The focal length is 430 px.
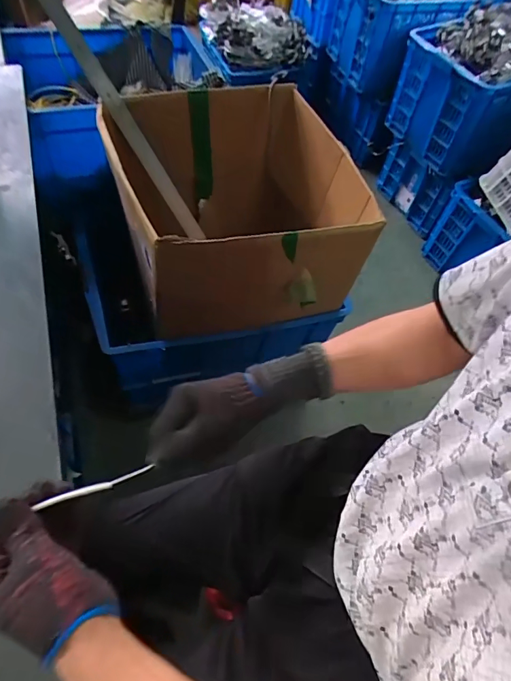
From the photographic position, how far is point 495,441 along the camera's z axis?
25.7cm

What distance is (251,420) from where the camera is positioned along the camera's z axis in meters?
0.464

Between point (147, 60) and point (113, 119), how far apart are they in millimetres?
440

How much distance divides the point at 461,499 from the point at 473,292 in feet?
0.674

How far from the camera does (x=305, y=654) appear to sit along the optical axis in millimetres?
417

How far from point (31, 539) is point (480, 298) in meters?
0.447

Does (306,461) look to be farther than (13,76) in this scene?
No

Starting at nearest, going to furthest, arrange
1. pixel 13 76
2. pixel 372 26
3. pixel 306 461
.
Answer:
pixel 306 461 → pixel 13 76 → pixel 372 26

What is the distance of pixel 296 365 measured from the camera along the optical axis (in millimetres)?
467

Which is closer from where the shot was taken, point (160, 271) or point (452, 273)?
point (452, 273)

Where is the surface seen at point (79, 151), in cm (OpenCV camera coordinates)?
(-44.0, -47.2, 106.7)

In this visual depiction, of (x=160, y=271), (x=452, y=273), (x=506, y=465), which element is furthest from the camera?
(x=160, y=271)

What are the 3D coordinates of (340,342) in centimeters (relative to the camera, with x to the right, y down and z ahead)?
(9.8, 0.3, 49.3)

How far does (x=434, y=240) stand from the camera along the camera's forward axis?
6.217ft

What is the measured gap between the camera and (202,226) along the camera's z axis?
4.521 ft

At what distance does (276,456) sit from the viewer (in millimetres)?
553

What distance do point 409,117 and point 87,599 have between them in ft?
7.196

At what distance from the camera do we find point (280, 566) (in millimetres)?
483

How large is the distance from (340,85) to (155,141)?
152.6 centimetres

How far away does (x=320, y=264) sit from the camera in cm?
90.1

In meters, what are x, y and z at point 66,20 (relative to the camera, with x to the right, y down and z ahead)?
(-0.385, -0.653, 0.870)

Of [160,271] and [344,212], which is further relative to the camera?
[344,212]

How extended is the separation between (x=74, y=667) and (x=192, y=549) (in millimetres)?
265
